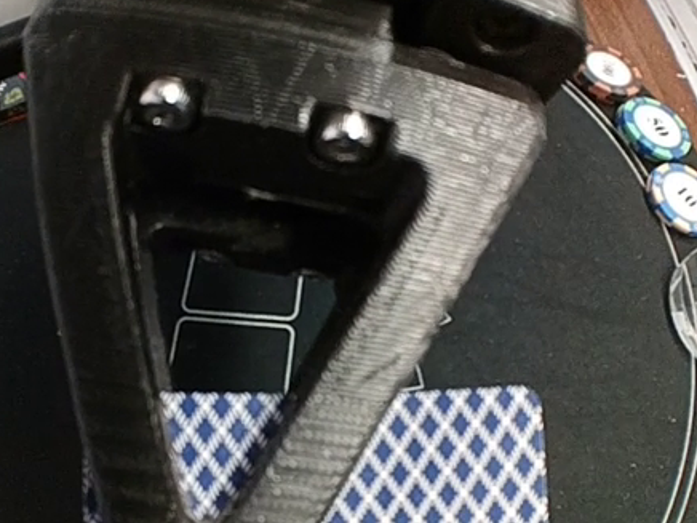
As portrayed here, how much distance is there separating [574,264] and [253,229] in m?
0.164

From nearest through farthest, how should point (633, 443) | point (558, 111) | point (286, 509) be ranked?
point (286, 509)
point (633, 443)
point (558, 111)

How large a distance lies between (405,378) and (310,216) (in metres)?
0.043

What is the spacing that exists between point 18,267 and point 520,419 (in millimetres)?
224

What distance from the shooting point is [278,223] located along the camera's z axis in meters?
0.094

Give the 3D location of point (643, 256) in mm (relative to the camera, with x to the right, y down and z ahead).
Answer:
(131, -5, 216)

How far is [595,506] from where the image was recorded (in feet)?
0.552

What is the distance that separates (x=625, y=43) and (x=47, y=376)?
1.180ft

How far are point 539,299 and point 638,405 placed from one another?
5.9 centimetres

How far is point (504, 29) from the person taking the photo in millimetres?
58

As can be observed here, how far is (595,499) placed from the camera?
0.556ft

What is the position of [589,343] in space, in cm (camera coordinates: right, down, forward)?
(9.6, 3.0, 19.8)

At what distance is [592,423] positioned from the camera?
0.183 metres

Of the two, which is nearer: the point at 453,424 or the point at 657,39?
the point at 453,424

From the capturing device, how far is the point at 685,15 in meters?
0.314

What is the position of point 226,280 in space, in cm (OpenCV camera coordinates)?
(-4.8, 0.7, 20.8)

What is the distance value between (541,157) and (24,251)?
0.792 ft

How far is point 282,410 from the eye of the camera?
64 millimetres

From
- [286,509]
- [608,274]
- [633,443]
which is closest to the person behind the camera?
[286,509]

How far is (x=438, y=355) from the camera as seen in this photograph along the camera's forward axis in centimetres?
19.5

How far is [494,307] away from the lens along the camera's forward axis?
8.03 inches

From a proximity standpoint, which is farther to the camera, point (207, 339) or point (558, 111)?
point (558, 111)

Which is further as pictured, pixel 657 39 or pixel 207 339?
pixel 657 39
